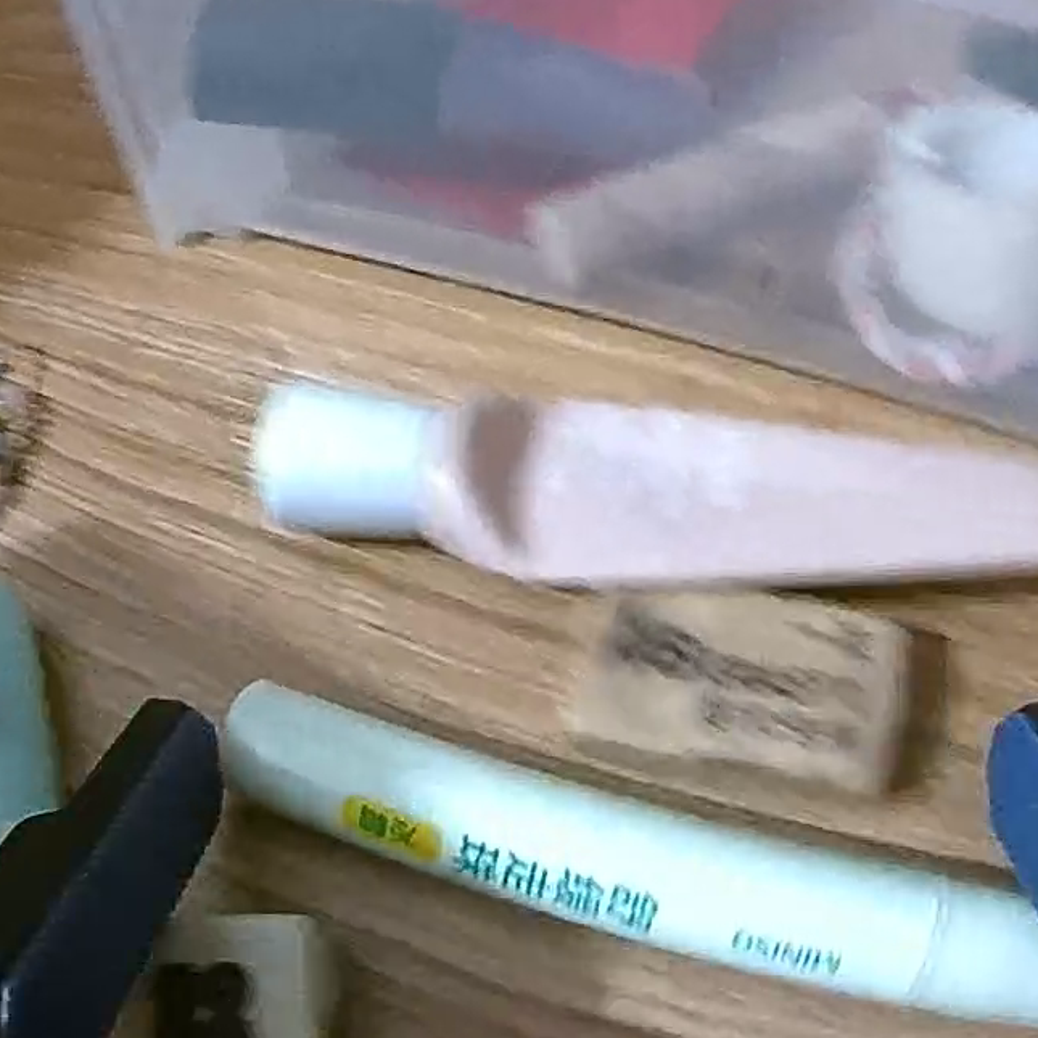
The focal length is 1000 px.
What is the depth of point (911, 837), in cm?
11.7
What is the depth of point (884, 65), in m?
0.109
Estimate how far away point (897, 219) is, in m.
0.128
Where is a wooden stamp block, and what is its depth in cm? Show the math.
Position in the image: (755, 691)
Opposite edges: (582, 657), (905, 706)
Size in pixels = √((905 − 582)² + (706 − 657)²) = 327 px
Actual size ≈ 4.1 cm
Depth = focal length × actual size / size in pixels = 1000 × 4.1 / 327 = 12.5 cm
